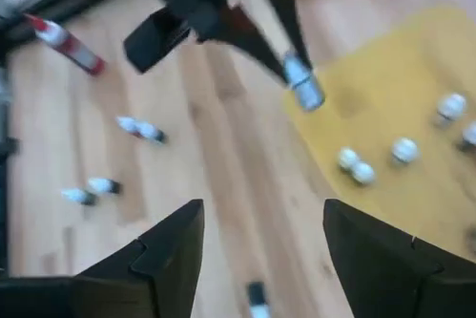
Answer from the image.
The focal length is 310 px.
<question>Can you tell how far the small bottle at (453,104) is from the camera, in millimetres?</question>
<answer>289 millimetres from the camera.</answer>
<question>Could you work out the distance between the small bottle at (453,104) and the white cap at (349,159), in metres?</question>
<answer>0.107 metres</answer>
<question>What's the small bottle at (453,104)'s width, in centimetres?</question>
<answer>Best guess: 2.3 centimetres.</answer>
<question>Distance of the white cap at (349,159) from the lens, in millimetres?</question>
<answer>I'd say 307 millimetres.</answer>
